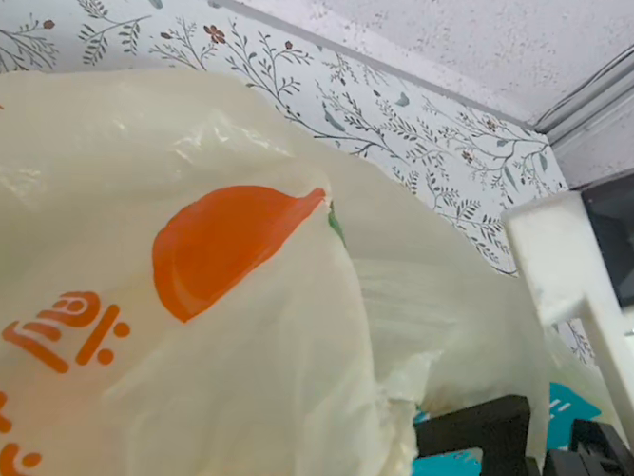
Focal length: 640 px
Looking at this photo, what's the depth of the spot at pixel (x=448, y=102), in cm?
69

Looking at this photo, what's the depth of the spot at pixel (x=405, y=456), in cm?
11

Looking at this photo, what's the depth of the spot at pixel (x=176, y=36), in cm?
47

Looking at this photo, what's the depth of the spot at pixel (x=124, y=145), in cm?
21

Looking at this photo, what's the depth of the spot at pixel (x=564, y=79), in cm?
79

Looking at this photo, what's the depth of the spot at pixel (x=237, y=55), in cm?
50

